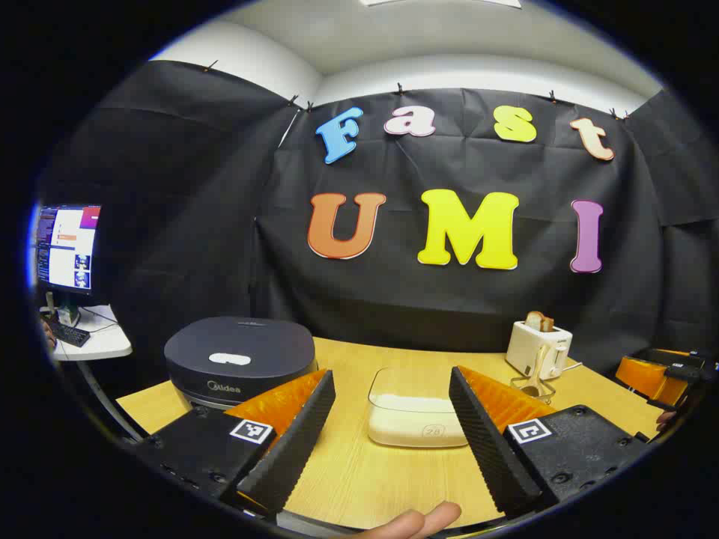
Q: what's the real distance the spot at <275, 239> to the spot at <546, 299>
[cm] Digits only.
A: 104.5
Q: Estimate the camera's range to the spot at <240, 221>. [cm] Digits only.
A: 92.8
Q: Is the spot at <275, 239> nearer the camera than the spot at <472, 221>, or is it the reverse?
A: spot at <472, 221>
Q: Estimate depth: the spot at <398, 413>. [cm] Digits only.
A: 27.7
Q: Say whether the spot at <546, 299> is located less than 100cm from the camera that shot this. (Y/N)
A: Y
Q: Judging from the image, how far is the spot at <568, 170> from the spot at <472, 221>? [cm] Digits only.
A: 45.1
